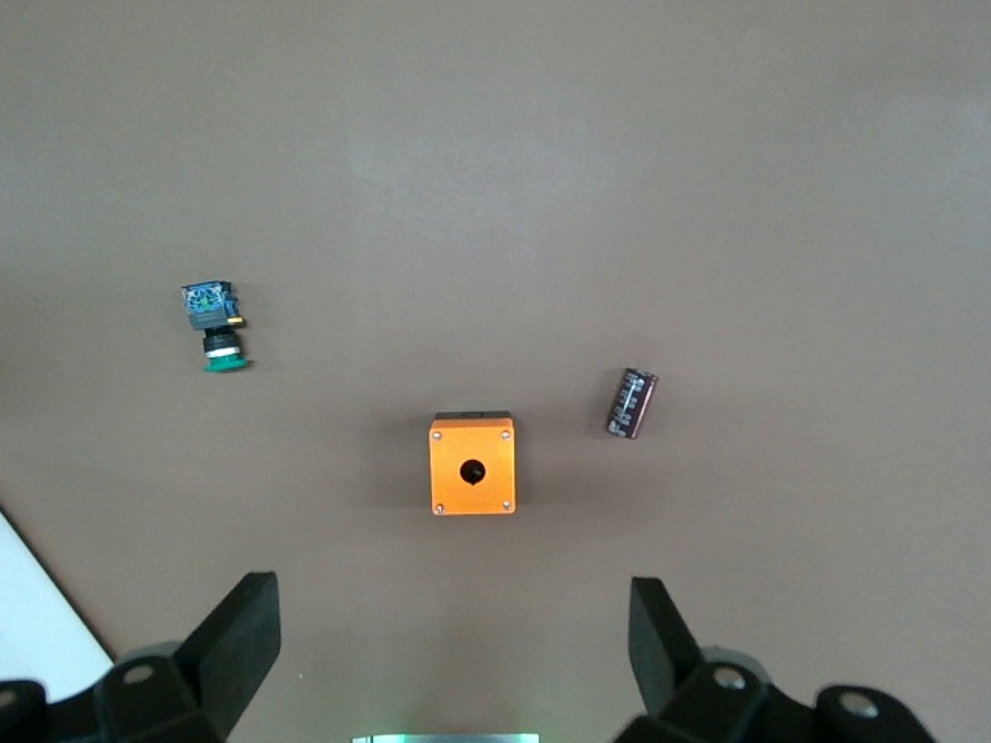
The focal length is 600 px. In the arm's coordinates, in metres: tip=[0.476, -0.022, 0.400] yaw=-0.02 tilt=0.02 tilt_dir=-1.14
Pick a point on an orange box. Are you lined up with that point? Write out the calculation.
Orange box: pixel (473, 445)
Where the gripper would land: (479, 379)
Offset right in the image ≈ -0.006 m
Offset up in the image ≈ -0.048 m
Image right, in the arm's axes = (cos(yaw), sin(yaw)) = (cos(-0.02), sin(-0.02)) = (1.000, -0.020)
Image up, in the arm's axes = (-sin(yaw), cos(yaw)) = (0.020, 1.000)
Move = offset right * image right + offset up * image up = -0.006 * (1.000, -0.020) + (-0.048) * (0.020, 1.000) = (-0.007, -0.048) m
Target = tip + move = (0.476, -0.022) + (-0.007, -0.048) = (0.469, -0.070) m
Length of the move = sqrt((-0.007)^2 + (-0.048)^2) = 0.049 m
Lined up (within 0.02 m)? 0.049 >= 0.02, so no
